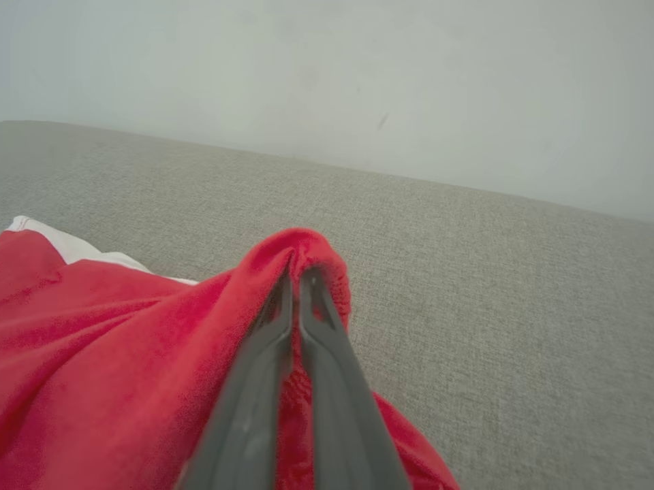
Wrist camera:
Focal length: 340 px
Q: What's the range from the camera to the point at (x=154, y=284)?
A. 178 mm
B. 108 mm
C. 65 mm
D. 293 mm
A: A.
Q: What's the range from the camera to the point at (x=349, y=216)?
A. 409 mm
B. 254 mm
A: B.
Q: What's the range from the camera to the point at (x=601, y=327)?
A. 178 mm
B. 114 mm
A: A.
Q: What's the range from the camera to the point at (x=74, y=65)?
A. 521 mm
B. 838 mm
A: A.
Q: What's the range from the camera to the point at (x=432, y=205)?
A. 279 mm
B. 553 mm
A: A.
